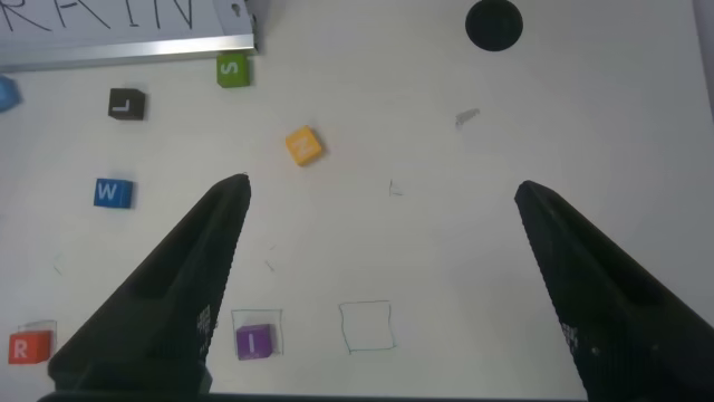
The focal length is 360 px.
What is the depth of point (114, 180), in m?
0.368
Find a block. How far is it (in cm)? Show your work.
Pixel: (304, 144)
Opposite edges: (296, 132), (312, 160)
Apparent span = √((312 - 296)² + (160 - 132)²) = 32 px
Real span ≈ 3.3 cm
Distance from the camera = focal length × real span / apparent span = 360 × 3.3 / 32 = 37.1 cm
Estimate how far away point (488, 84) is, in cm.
37.2
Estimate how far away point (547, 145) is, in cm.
36.4
